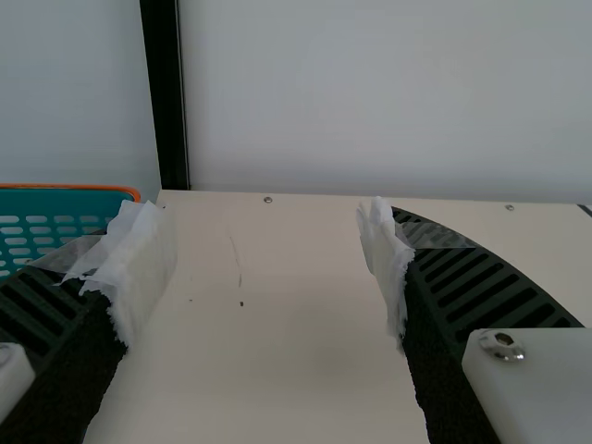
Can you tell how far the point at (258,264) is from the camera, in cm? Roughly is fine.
48 centimetres
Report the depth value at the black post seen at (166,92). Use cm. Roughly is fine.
49 centimetres
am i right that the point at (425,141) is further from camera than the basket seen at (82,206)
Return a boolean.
true
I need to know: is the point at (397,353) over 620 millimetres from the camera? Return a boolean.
false
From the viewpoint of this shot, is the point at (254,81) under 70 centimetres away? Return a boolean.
true
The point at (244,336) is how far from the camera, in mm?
399 millimetres
